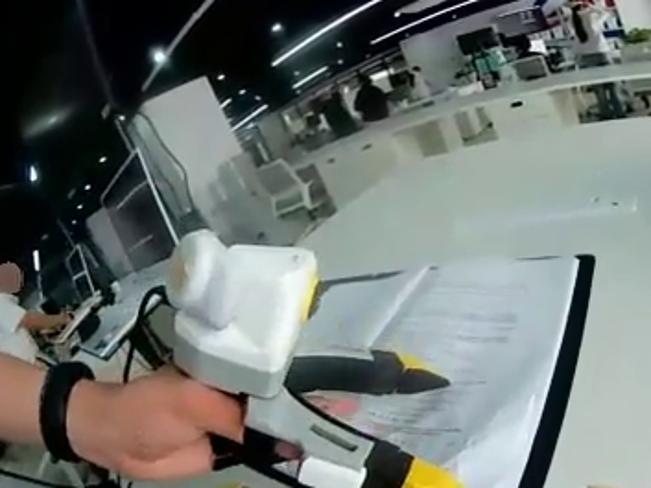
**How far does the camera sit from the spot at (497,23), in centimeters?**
About 409.4 cm from the camera.

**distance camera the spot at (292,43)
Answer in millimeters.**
I'd say 5041 mm.

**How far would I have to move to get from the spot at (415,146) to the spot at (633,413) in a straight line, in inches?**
Straight line: 115.6 in.

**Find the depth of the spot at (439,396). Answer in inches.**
I'd say 10.4 in.

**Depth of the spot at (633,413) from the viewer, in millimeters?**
Its depth is about 168 mm.

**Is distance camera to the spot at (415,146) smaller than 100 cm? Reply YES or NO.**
NO

